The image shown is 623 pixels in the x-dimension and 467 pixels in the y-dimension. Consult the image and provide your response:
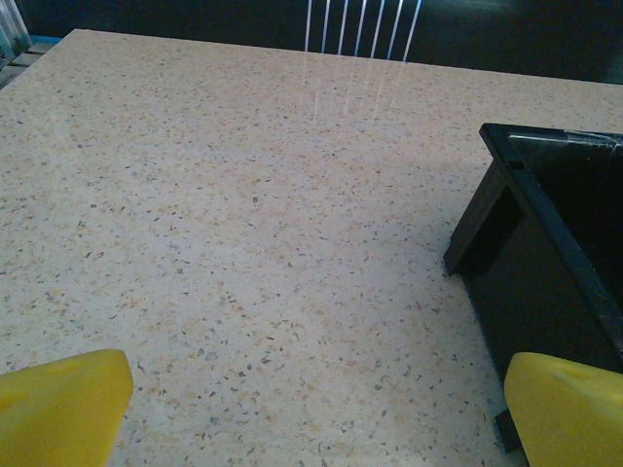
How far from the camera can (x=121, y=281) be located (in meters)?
0.198

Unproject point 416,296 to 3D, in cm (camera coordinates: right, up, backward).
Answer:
(5.8, -3.5, -20.9)

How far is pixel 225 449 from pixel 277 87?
30.5 cm

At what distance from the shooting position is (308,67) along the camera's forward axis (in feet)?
1.280

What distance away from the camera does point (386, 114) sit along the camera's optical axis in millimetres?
340

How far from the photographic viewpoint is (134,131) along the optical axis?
288 millimetres

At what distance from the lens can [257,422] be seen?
0.158m

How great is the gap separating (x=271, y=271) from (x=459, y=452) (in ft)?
0.403

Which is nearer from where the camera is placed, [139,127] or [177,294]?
[177,294]

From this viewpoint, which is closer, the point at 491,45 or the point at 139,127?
the point at 139,127

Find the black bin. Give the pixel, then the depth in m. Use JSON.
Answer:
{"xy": [565, 264], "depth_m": 0.131}

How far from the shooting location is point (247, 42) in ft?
1.359

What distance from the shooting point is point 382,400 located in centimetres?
16.9

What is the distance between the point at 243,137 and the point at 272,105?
56 millimetres

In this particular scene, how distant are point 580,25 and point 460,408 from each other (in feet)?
1.423

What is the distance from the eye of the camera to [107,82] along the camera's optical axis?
33.5 centimetres

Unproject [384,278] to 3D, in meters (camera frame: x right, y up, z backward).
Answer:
(0.041, -0.026, -0.215)

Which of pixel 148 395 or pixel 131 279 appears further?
pixel 131 279
